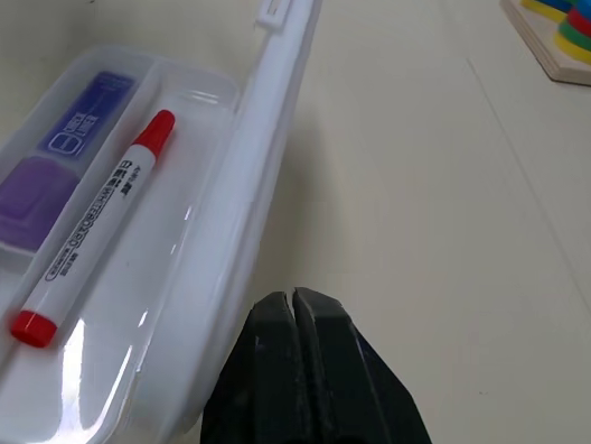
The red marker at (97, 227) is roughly 1.4 centimetres across.
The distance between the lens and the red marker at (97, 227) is 17.9 centimetres.
